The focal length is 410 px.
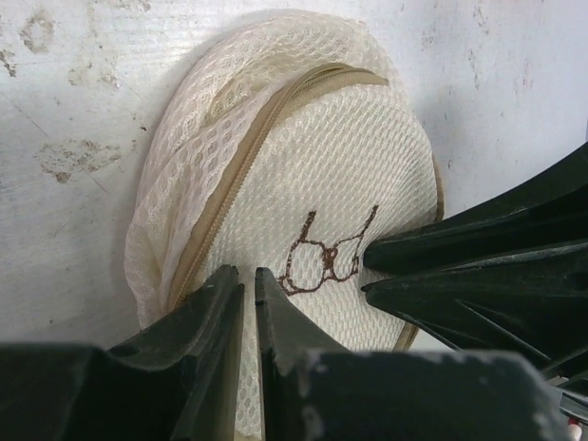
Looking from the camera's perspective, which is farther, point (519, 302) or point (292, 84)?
point (519, 302)

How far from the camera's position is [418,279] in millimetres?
186

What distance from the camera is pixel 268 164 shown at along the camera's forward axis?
138 mm

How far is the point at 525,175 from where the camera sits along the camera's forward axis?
40.4 centimetres

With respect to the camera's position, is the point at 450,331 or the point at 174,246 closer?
the point at 174,246

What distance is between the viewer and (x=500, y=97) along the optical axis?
0.330 metres

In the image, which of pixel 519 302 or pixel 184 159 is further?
pixel 519 302

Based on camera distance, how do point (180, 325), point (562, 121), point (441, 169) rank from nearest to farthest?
point (180, 325) → point (441, 169) → point (562, 121)

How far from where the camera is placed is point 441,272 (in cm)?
18.4

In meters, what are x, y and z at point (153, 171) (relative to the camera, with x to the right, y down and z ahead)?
(-0.043, -0.015, 0.121)

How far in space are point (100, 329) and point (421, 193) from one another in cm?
16.1

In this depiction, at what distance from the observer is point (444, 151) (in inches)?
10.72

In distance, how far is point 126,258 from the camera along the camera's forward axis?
0.120m

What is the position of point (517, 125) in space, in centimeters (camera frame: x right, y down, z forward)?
(19.0, -8.1, 36.8)

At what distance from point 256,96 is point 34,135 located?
67mm

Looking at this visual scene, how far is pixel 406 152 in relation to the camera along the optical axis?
0.190 m

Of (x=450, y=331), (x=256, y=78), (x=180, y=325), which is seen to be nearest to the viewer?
(x=180, y=325)

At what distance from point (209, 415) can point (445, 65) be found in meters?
0.247

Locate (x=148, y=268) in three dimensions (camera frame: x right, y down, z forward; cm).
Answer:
(-4.4, 1.5, 12.2)

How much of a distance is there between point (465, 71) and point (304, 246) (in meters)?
0.191

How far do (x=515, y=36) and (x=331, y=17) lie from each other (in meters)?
0.237

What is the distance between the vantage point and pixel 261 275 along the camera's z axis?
0.127 m

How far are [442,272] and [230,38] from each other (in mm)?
129
